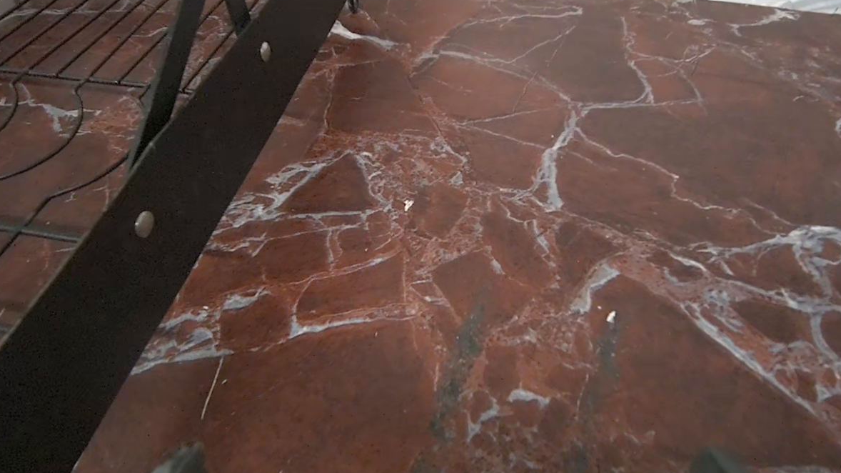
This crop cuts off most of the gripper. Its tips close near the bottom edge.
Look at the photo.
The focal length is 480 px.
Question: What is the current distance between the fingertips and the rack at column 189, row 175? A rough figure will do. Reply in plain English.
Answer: The gap between the jaw tips and the rack at column 189, row 175 is about 5 inches.

